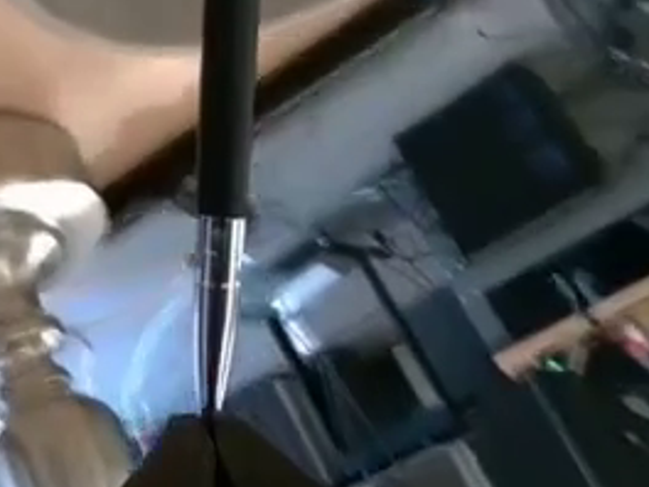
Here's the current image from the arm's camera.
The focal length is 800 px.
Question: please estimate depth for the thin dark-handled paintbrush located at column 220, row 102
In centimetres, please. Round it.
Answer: Roughly 10 cm from the viewpoint.

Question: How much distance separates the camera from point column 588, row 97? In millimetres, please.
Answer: 2848 mm, roughly.

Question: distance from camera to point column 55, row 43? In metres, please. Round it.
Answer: Close to 0.29 m.

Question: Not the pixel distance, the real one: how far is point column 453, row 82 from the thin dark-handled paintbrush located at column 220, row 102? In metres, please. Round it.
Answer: About 2.65 m, straight-line.

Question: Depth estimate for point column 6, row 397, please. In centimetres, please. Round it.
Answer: The camera is 30 cm from point column 6, row 397.

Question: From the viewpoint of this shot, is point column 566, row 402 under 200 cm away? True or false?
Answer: False

